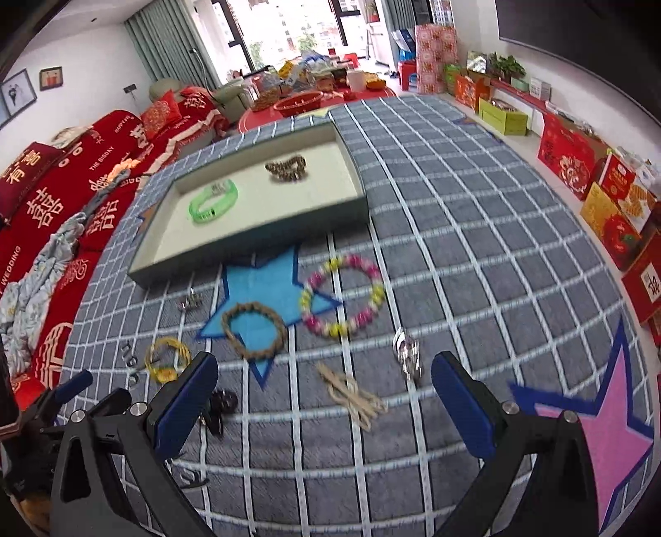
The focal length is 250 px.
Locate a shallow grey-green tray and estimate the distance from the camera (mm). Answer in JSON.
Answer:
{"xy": [256, 244], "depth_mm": 236}

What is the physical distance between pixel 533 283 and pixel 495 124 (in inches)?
75.86

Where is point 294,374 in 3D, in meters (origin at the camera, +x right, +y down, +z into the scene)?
(-0.021, 0.066, 0.172)

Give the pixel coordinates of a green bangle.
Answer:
(212, 201)

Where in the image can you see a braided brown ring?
(254,335)

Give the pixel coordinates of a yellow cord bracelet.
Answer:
(165,359)

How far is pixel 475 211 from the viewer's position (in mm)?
214

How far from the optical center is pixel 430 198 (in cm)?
23.7

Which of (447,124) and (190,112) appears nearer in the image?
(447,124)

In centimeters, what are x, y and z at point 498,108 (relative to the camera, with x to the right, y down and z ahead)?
(122.4, -122.1, 114.7)

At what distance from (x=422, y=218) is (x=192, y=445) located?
28.4cm

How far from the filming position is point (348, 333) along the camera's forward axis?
0.591 ft

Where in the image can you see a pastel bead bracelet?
(340, 295)

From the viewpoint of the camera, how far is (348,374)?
0.538 ft

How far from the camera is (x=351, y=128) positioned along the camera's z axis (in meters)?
0.372

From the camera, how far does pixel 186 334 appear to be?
21.5cm

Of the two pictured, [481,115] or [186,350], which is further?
[481,115]

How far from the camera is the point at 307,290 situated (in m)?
0.200

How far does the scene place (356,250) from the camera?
0.221 metres

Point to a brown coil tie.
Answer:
[287,167]

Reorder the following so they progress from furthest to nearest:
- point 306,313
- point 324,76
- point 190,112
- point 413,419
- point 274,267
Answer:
1. point 190,112
2. point 324,76
3. point 274,267
4. point 306,313
5. point 413,419

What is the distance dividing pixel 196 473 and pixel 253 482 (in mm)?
53

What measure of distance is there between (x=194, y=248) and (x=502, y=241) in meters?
0.294
